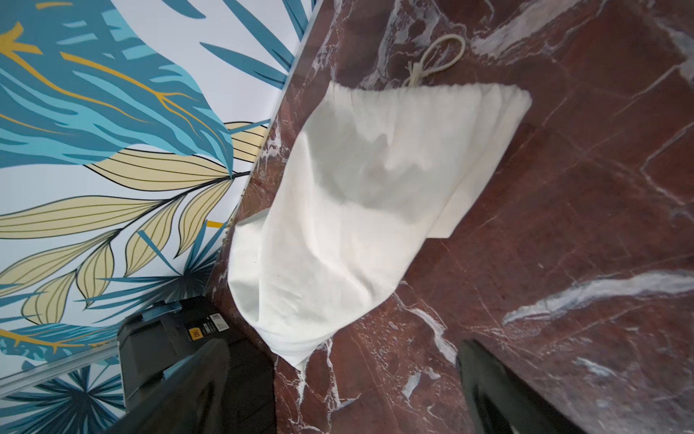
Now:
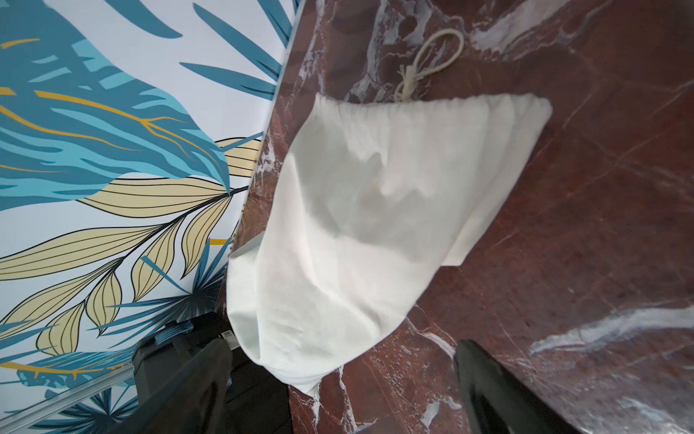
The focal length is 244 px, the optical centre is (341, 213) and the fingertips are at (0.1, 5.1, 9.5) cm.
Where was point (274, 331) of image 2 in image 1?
[274, 295]
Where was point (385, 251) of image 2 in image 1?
[386, 214]
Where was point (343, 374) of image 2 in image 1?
[331, 352]
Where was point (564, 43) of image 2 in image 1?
[548, 53]
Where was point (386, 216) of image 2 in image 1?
[388, 186]
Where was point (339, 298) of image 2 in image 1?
[338, 267]
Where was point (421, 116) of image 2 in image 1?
[425, 99]
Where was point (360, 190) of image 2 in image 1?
[366, 165]
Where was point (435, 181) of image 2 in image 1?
[433, 155]
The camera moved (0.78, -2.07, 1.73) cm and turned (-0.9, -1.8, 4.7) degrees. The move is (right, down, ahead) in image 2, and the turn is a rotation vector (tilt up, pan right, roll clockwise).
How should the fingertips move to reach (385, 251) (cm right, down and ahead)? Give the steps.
Same point in image 1: (386, 214)
Lens distortion: small
Without the rotation = (386, 214) rotated by (0.9, 1.8, -4.7) degrees = (394, 206)
Disparity in y = 206 - 251 = -45 px
Pixels from centre = 206 - 213 = -7 px
Depth = (focal length × move down - pixels from centre × move ahead) / disparity = (244 × (-2.07) - (-7) × 1.73) / (-45) = (-505.08 - (-12.11)) / (-45) = -492.97 / (-45) = 11.0 cm
Right of the camera = (x - centre x) × depth / focal length = (385 - 341) × 11.0 / 244 = 2.0 cm
Down from the camera = (y - centre y) × depth / focal length = (251 - 213) × 11.0 / 244 = 1.7 cm
Offset = (right, down, depth) - fingertips = (2.0, 1.7, 11.0) - (0.1, 5.1, 9.5) = (1.9, -3.4, 1.5) cm
Would closing now pinch that exact spot? no
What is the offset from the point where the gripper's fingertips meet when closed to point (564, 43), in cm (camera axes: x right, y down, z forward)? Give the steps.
Same point in image 1: (548, 53)
Lens distortion: small, but non-square pixels can throw off triangulation
Depth by eye ≈ 11.8 cm
Right of the camera ≈ 10.8 cm
Down from the camera ≈ -7.7 cm
Offset = (right, down, depth) - fingertips = (10.8, -7.7, 11.8) - (0.1, 5.1, 9.5) = (10.7, -12.8, 2.3) cm
Would closing now pinch that exact spot? no
